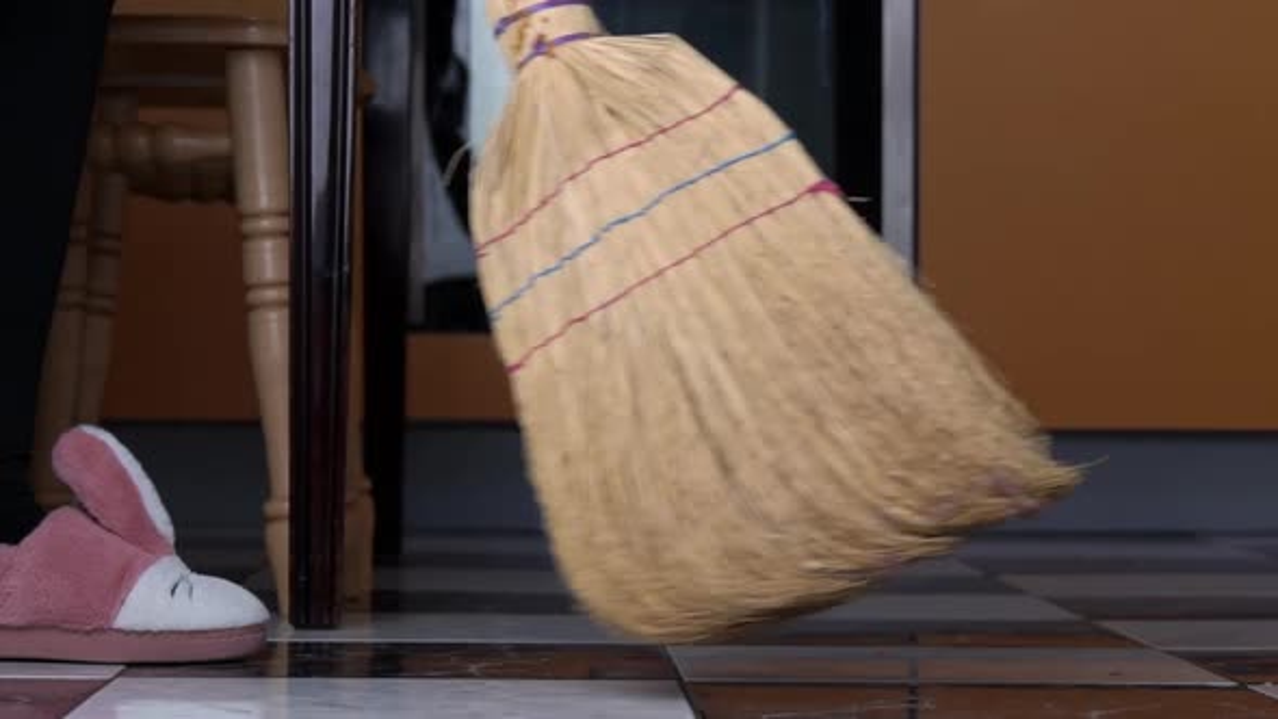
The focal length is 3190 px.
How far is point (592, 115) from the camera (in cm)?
183.9
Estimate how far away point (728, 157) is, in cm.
182.4
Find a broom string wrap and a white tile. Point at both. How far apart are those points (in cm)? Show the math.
Broom string wrap: at (668, 267), depth ≈ 179.8 cm
White tile: at (936, 665), depth ≈ 203.6 cm
Offset across the image ≈ 30.2 cm
Depth offset = 203.6 − 179.8 = 23.8 cm
Total distance = √(offset across the image² + depth offset²) = √(30.2² + 23.8²) = 38.5 cm
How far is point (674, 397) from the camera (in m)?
1.783
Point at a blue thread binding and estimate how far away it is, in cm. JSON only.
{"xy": [629, 219], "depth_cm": 181.2}
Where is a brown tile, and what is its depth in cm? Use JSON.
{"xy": [438, 661], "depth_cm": 204.9}
